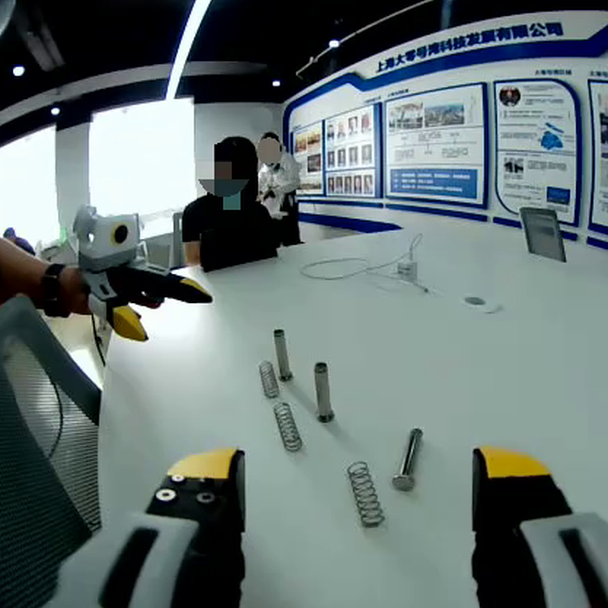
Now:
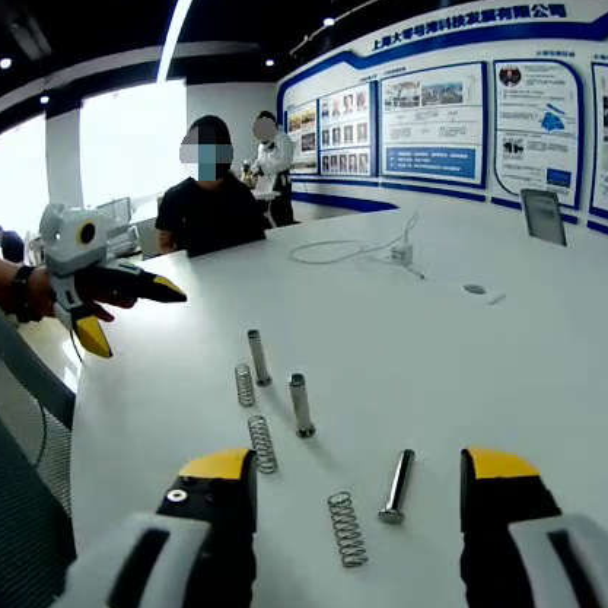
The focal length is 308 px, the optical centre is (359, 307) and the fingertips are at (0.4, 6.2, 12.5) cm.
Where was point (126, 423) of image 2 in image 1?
[152, 413]
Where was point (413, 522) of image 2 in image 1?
[422, 490]
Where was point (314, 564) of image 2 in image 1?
[333, 528]
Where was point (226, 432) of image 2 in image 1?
[252, 419]
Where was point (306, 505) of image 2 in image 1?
[328, 476]
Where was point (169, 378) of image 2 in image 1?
[194, 376]
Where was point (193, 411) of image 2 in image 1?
[219, 403]
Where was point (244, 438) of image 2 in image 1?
[267, 423]
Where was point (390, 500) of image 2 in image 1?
[401, 468]
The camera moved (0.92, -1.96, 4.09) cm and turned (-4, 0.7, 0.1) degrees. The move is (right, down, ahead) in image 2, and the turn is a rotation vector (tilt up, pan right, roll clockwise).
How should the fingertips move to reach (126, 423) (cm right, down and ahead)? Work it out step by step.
In image 1: (152, 413)
Lens distortion: too large to triangulate
Depth ≈ 21.9 cm
Right of the camera ≈ -22.7 cm
Down from the camera ≈ 11.2 cm
Offset = (right, down, depth) - fingertips = (-22.7, 11.2, 21.9) - (0.4, 6.2, 12.5) = (-23.1, 5.0, 9.4) cm
Between the fingers? no
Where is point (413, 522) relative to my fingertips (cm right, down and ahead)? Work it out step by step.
In image 1: (422, 490)
Lens distortion: too large to triangulate
Depth ≈ 16.1 cm
Right of the camera ≈ 3.4 cm
Down from the camera ≈ 13.9 cm
Offset = (right, down, depth) - fingertips = (3.4, 13.9, 16.1) - (0.4, 6.2, 12.5) = (3.0, 7.7, 3.6) cm
Between the fingers? no
